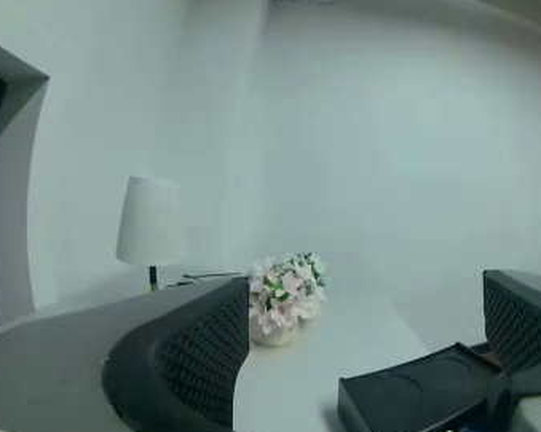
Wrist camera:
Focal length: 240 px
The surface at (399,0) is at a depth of 975 mm.
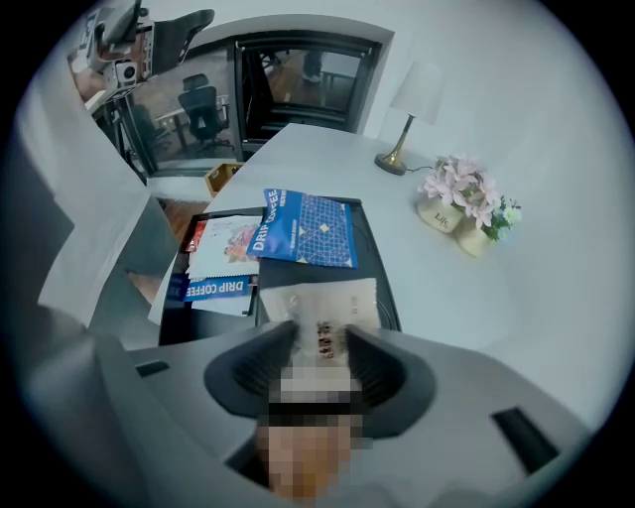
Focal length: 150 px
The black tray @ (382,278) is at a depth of 159 mm.
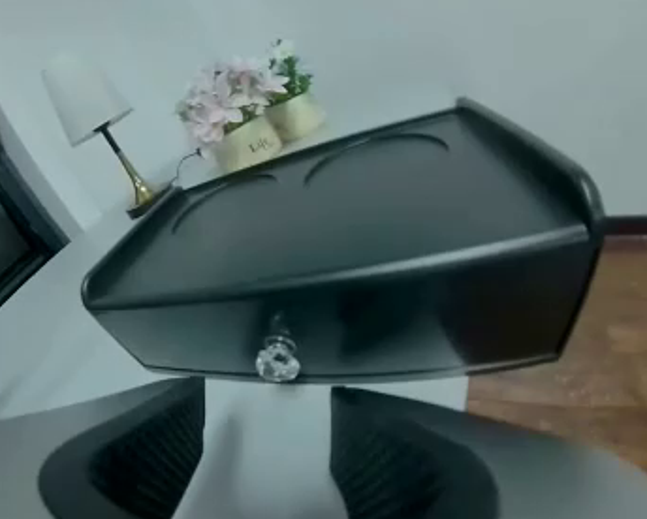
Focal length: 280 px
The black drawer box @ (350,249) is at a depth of 102 mm.
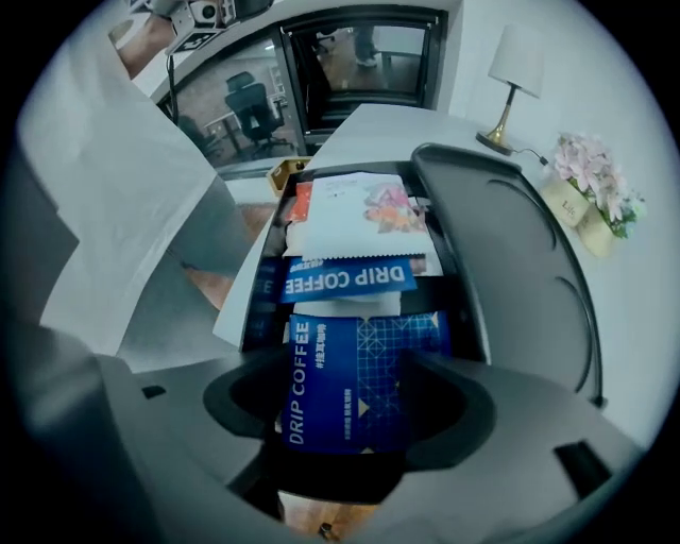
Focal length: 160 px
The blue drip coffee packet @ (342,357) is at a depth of 98 mm.
